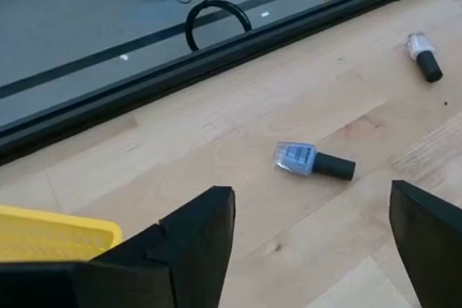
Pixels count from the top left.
Is the claw currently positioned left of the dark cap at (332, 166)? yes
Can you tell me whether moving the gripper 30 centimeters forward would leave its fingertips short of the dark cap at (332, 166)? no
